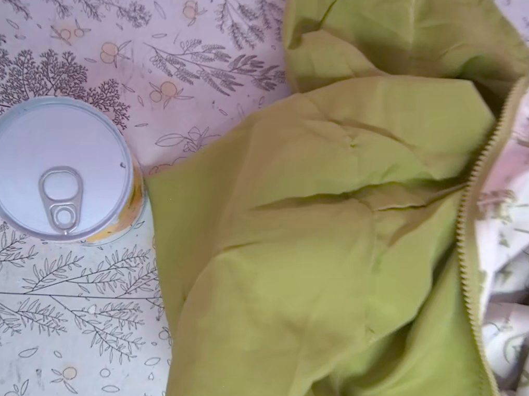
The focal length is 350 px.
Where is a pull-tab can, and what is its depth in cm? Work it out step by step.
Pixel: (60, 168)
Edges: (57, 240), (66, 98)
Apparent span = sqrt((66 - 57)^2 + (240 - 98)^2) = 142 px
Physical span: about 7.4 cm
Depth = focal length * physical span / apparent span = 350 * 7.4 / 142 = 18.2 cm
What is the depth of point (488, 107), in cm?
24.3
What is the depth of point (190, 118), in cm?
26.8
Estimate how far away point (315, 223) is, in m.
0.189
